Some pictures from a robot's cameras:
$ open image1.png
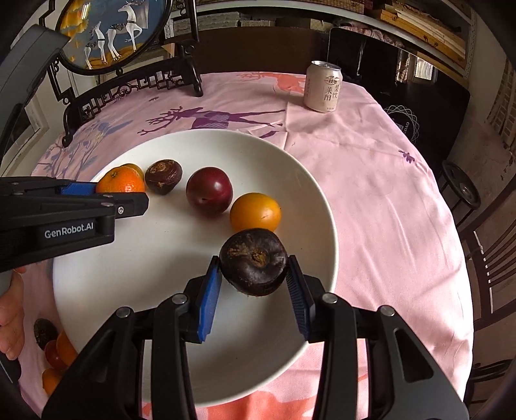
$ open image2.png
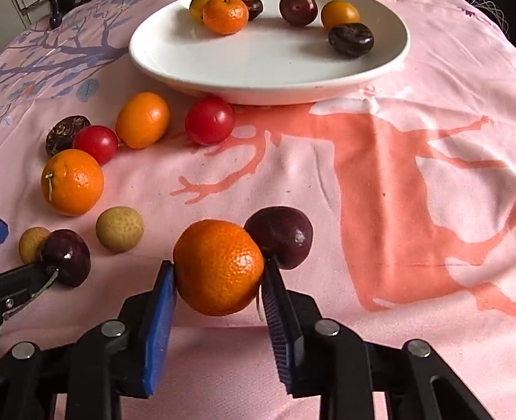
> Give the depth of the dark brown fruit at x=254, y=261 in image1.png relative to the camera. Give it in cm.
10.8 cm
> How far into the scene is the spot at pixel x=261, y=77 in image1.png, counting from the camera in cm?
43.2 cm
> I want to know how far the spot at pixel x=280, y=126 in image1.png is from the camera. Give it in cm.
27.0 cm
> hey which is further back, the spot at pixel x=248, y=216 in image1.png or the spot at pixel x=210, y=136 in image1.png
The spot at pixel x=210, y=136 in image1.png
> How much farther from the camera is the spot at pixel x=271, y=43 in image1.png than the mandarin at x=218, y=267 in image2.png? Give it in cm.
62.5 cm
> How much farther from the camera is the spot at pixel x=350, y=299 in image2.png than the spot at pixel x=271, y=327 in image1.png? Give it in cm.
2.4 cm
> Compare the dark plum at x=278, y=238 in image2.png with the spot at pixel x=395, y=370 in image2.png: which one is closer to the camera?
The spot at pixel x=395, y=370 in image2.png
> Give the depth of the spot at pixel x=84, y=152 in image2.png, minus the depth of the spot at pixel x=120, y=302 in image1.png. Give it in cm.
5.4 cm
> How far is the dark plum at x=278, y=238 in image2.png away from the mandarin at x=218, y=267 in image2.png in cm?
2.9 cm
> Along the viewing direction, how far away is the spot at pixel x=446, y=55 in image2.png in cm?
24.5 cm
